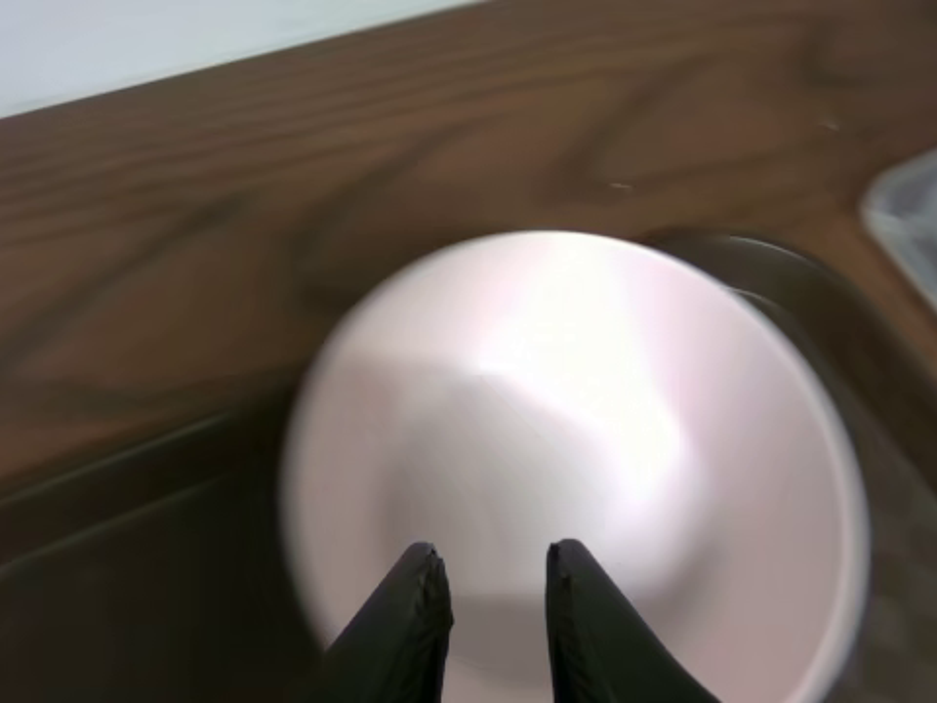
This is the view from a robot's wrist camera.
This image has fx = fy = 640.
the small white bowl seen at (555, 397) side relative to gripper (left/right): right
